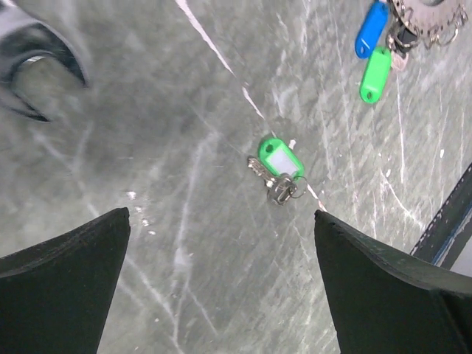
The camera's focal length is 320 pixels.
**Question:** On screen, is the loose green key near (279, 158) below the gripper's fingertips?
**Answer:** No

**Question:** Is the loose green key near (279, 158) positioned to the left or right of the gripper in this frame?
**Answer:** Right

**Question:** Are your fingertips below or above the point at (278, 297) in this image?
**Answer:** Above

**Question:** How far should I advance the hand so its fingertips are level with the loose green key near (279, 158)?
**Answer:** 84 mm

